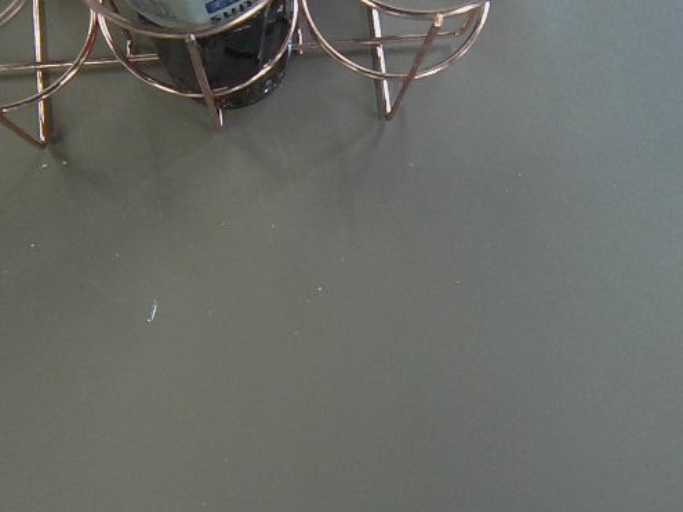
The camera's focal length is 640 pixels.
Distance, point (62,289) to point (375,117)? (in meters) Number only.
0.185
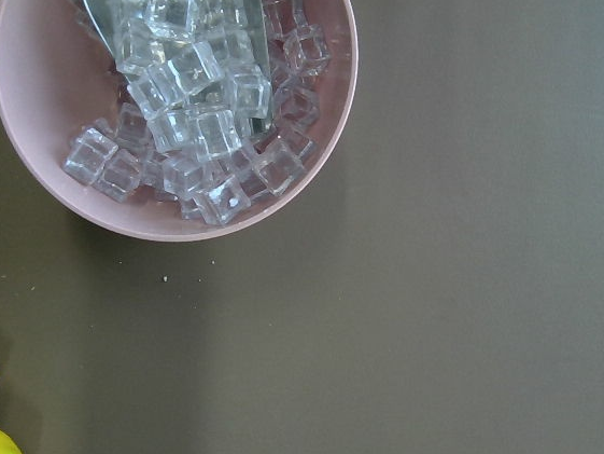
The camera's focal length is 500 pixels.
Distance, point (220,174) to point (505,121)? (in meters) Number only.
0.214
